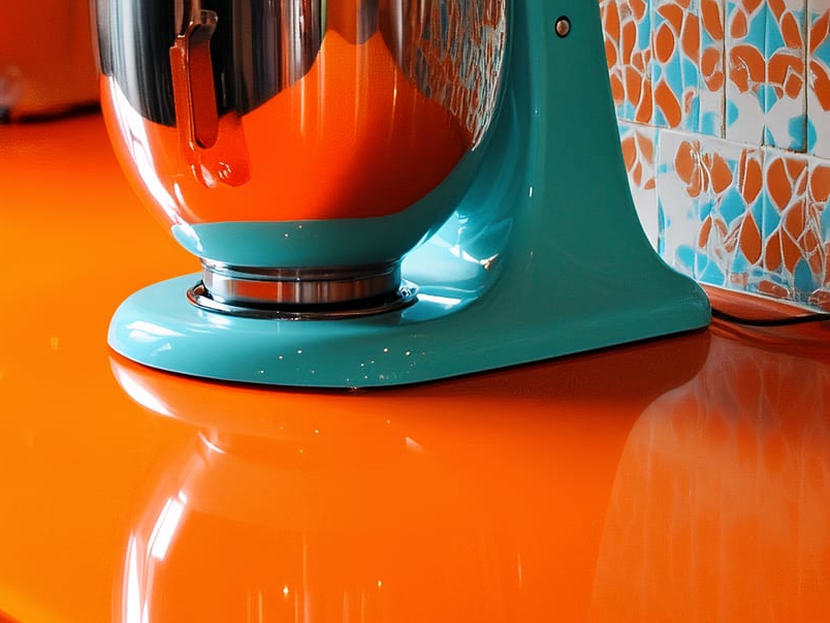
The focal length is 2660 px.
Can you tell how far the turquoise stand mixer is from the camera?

4.1ft

